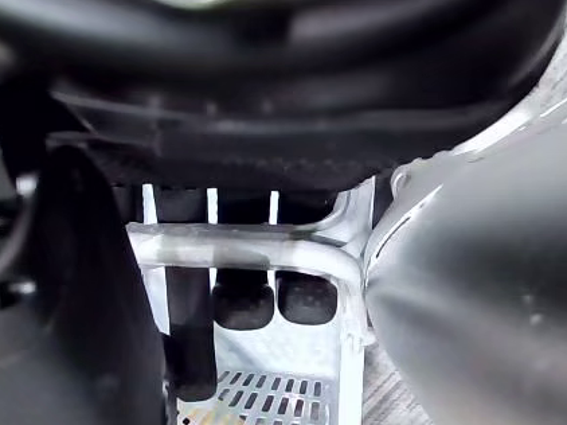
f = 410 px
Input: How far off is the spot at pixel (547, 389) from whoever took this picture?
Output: Along the camera's viewing axis, the spot at pixel (547, 389) is 7.4 cm out.
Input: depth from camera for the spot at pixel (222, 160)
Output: Judging by eye, the spot at pixel (222, 160) is 5.9 cm from the camera.
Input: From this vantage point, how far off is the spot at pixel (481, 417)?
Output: The spot at pixel (481, 417) appears at a camera distance of 8.4 cm.
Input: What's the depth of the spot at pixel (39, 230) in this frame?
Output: In camera coordinates, the spot at pixel (39, 230) has a depth of 4.3 cm.
